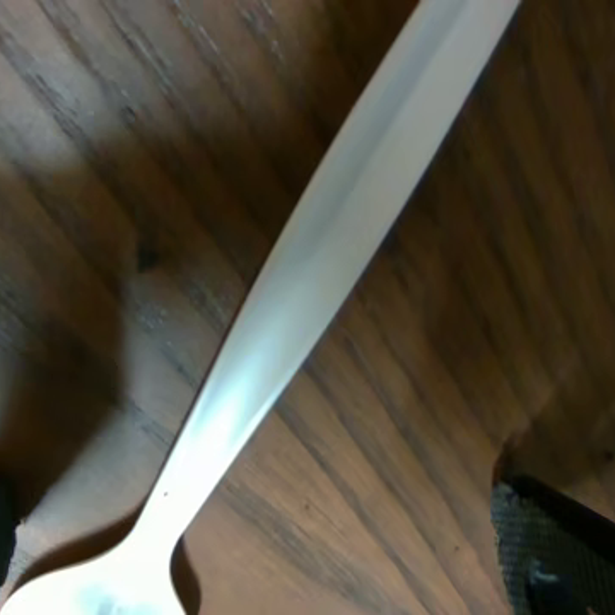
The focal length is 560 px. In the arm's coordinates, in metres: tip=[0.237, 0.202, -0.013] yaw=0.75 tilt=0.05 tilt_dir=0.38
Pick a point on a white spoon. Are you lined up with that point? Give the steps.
White spoon: pixel (405, 110)
Where the gripper would land: (243, 494)
Offset right in the picture ≈ 0.020 m
Offset up in the picture ≈ 0.064 m
Picture right, in the arm's axes = (cos(yaw), sin(yaw)) = (cos(0.75), sin(0.75)) = (0.732, 0.682)
Picture up, in the arm's axes = (-sin(yaw), cos(yaw)) = (-0.682, 0.732)
Move = offset right × picture right + offset up × picture up = 0.020 × (0.732, 0.682) + 0.064 × (-0.682, 0.732) = (-0.029, 0.060) m
New position = tip + move = (0.237, 0.202) + (-0.029, 0.060) = (0.208, 0.262) m
Distance to move = √((-0.029)² + 0.060²) = 0.067 m
Lined up (within 0.02 m)? 0.067 ≥ 0.02, so no
